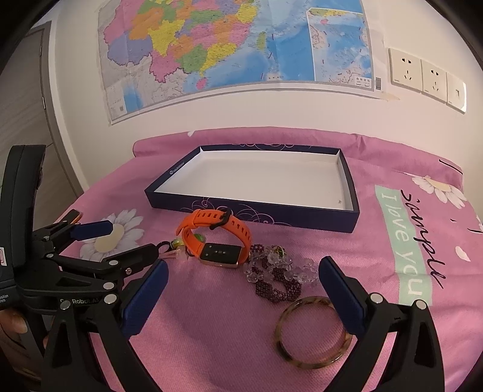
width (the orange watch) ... 6.7 centimeters
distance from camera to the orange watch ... 18.0 centimeters
